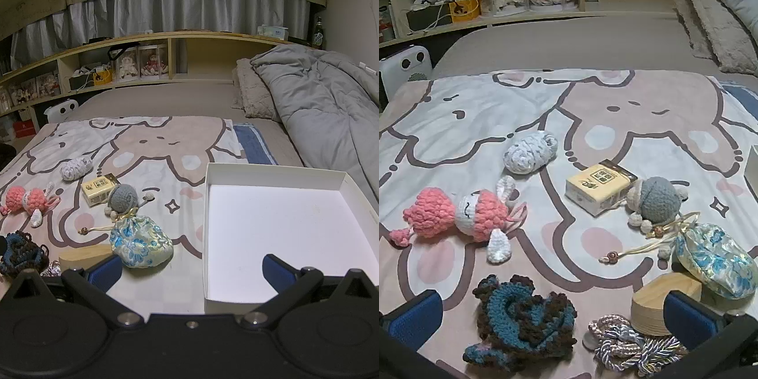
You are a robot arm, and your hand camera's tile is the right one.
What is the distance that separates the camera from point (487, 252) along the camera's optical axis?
1.031 feet

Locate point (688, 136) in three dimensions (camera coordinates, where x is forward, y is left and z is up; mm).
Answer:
(491, -185, 84)

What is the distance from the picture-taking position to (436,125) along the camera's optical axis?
20.71 inches

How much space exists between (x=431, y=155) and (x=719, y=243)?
0.395m

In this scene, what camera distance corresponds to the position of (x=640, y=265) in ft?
1.040

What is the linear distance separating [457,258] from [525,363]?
0.136 meters

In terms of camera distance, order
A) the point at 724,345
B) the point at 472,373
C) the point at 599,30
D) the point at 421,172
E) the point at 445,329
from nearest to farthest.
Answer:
the point at 724,345 → the point at 472,373 → the point at 445,329 → the point at 421,172 → the point at 599,30

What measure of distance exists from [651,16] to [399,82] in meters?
0.884

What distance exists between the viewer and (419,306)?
108mm

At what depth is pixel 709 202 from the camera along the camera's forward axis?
0.381 m

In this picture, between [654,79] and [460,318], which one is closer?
[460,318]

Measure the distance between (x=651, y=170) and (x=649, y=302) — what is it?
0.231m

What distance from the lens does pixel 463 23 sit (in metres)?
1.070

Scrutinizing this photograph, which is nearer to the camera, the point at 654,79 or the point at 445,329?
the point at 445,329

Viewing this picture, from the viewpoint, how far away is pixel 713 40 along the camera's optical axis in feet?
2.537

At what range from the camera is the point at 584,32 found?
919 millimetres

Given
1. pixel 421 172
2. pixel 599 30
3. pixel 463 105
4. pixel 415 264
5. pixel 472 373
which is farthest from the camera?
pixel 599 30

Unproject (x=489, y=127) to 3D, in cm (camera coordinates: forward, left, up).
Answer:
(52.2, 12.6, 10.1)

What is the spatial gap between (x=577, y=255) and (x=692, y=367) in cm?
26.3

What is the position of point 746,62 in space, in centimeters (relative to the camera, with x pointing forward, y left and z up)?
(74.0, -46.1, 33.6)

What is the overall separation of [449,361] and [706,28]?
942 mm

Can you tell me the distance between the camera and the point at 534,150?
1.367 feet

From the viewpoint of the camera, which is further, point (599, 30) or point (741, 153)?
point (599, 30)
